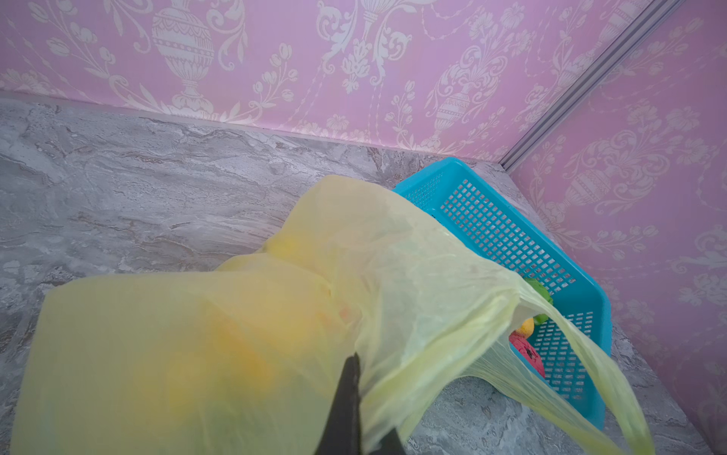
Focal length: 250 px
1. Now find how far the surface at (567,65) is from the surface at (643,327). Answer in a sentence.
The direct distance between the surface at (643,327) and the surface at (567,65) works out to 23.3 in.
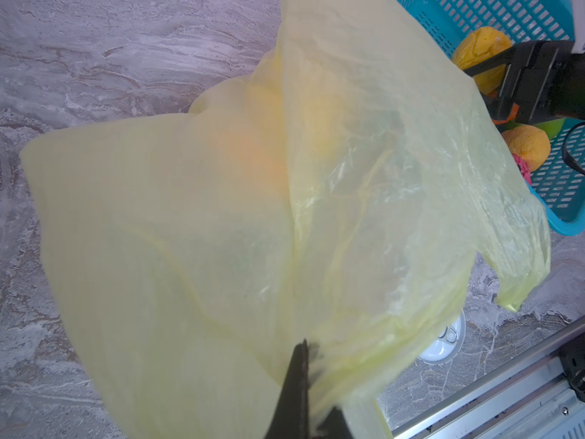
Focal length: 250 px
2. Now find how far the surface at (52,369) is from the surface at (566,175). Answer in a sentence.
The direct distance between the surface at (566,175) and the surface at (52,369) works out to 23.9 in.
